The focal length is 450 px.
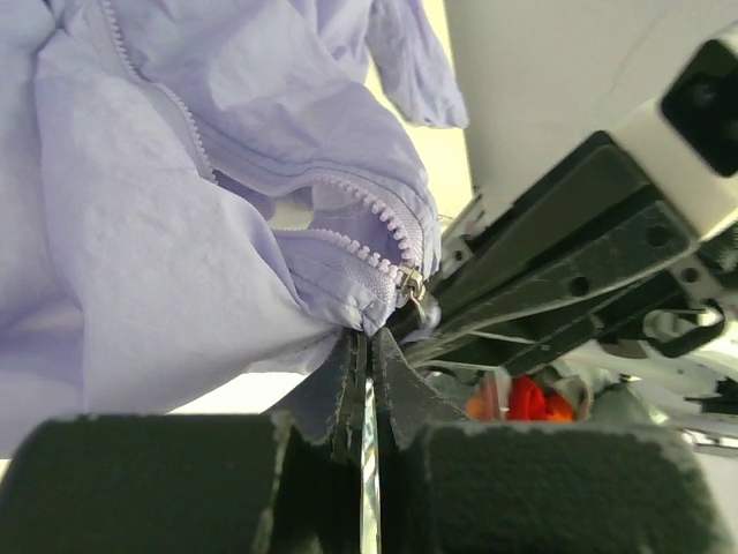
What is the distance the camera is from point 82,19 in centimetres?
21.0

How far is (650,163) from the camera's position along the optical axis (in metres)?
0.175

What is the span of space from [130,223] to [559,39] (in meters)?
0.612

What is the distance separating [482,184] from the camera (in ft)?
2.394

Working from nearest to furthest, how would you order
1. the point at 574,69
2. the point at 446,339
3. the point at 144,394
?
1. the point at 144,394
2. the point at 446,339
3. the point at 574,69

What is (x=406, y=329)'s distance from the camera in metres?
0.167

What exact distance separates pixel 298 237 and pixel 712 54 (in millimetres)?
154

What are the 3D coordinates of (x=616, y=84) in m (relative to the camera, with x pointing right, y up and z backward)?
(0.316, 0.252, -0.573)

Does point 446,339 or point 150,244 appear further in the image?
point 446,339

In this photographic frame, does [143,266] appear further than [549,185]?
No

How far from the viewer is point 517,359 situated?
21.9 cm

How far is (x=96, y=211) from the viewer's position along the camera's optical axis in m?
0.149

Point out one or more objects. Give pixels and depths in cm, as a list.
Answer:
- metal slider [409,283]: 15.1 cm
- jacket [151,242]: 14.7 cm

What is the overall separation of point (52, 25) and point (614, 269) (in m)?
0.266

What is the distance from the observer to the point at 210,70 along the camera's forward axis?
212 mm

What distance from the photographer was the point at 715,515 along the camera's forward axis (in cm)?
3.0

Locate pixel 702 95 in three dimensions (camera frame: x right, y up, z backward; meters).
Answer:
(0.119, 0.066, -0.159)
